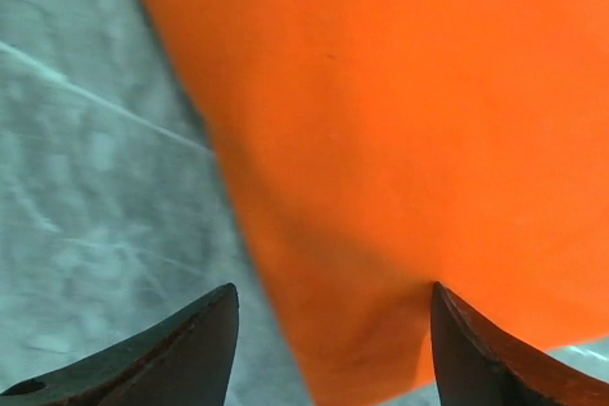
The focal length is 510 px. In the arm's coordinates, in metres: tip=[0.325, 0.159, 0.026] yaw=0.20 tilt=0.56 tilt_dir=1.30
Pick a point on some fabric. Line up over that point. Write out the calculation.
Fabric: pixel (503, 116)
Spot straight below the gripper: (327, 290)
Error right in the image ≈ 0.052 m
Error up in the image ≈ 0.050 m
Image right, in the arm's axes = (cos(yaw), sin(yaw)) = (cos(0.20), sin(0.20)) = (0.980, 0.199)
Image up, in the arm's axes = (-sin(yaw), cos(yaw)) = (-0.199, 0.980)
Move = error right * image right + error up * image up = 0.052 * (0.980, 0.199) + 0.050 * (-0.199, 0.980) = (0.041, 0.059) m
New position = tip + move = (0.325, 0.159) + (0.041, 0.059) = (0.366, 0.218) m
Distance to move = sqrt(0.041^2 + 0.059^2) = 0.072 m
Already lined up (within 0.02 m)? 0.072 >= 0.02, so no
